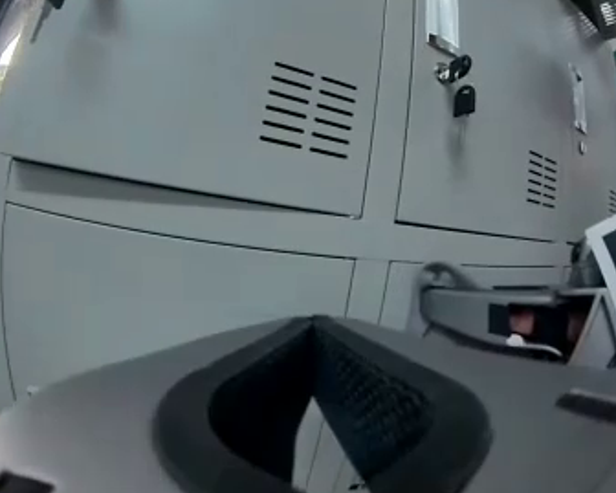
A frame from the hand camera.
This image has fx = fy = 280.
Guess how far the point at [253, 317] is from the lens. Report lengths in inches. 7.7 inches
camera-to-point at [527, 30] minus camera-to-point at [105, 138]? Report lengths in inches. 3.5 inches
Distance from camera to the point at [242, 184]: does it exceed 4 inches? yep
